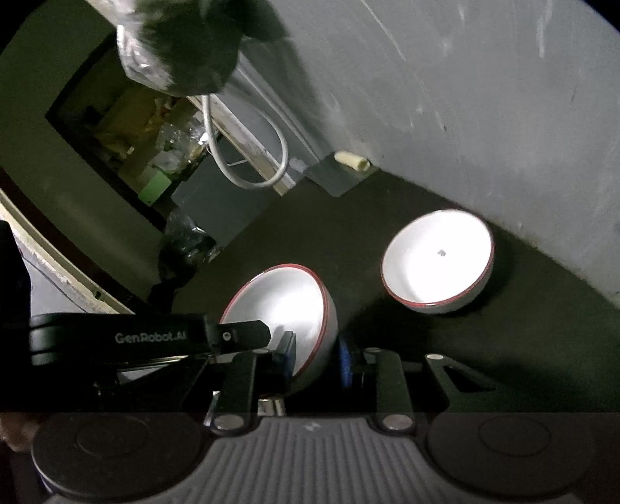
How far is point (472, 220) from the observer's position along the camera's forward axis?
7.23 inches

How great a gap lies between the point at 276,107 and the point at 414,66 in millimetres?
558

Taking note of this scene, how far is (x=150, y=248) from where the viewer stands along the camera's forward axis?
5.922ft

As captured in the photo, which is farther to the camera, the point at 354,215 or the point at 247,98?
the point at 247,98

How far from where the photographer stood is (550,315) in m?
0.139

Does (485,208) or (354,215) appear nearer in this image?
(485,208)

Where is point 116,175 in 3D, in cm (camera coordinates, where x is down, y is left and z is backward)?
(-64.5, 138.4, -156.6)

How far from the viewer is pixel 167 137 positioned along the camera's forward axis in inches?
63.58

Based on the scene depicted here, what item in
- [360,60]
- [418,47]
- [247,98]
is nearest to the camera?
[418,47]

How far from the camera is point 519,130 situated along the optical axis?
0.396 feet

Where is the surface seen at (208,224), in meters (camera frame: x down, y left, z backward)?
(-0.186, 0.459, -1.150)

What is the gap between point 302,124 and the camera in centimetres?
58.1

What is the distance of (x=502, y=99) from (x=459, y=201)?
14.7cm

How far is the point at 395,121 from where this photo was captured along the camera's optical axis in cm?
24.8

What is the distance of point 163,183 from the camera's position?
165.2 cm

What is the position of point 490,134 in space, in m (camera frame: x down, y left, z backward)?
(-0.087, -0.112, -0.147)

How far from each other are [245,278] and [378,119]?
11.41 inches

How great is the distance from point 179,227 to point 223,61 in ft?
4.954

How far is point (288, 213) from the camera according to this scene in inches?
19.01

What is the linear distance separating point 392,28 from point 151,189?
1.936 meters

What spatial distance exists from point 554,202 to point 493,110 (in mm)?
68

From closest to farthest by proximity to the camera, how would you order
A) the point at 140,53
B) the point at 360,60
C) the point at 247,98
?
the point at 360,60 → the point at 140,53 → the point at 247,98

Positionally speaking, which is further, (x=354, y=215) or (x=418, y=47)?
(x=354, y=215)
